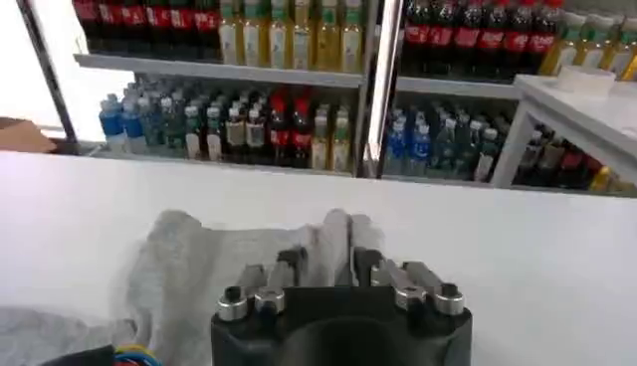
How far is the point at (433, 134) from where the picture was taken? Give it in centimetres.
107.3 cm

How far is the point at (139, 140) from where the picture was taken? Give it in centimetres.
112.2 cm

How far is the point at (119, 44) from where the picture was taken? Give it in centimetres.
97.0 cm

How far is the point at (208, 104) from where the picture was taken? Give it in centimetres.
107.5 cm

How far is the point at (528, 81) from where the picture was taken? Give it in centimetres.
78.4 cm

